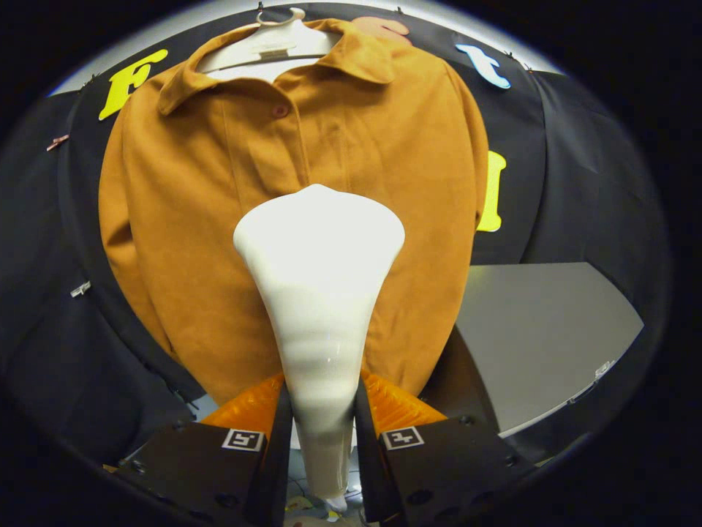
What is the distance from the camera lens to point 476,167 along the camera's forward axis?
19.1 cm

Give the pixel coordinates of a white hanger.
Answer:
[274, 40]

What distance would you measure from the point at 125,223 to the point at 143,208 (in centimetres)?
3.8

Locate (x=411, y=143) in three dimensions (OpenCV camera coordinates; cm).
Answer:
(5.6, -12.0, 18.1)

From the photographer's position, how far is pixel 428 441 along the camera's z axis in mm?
57

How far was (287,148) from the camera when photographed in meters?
0.169

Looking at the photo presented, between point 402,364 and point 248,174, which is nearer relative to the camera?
point 248,174

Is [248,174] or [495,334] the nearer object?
[248,174]

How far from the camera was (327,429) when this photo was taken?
0.101 metres

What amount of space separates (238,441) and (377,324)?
202 mm

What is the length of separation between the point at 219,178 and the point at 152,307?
191mm

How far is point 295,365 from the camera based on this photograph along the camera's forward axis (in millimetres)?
108

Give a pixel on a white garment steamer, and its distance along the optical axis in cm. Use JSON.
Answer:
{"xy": [318, 293], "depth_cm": 11.1}

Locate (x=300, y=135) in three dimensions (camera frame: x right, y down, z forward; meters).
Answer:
(-0.037, -0.119, 0.164)

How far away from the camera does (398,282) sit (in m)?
0.228

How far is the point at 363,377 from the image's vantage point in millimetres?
132

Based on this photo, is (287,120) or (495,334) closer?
(287,120)

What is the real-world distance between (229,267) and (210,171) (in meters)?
0.105

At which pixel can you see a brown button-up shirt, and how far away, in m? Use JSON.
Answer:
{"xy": [216, 219], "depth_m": 0.185}

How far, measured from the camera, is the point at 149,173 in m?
0.148
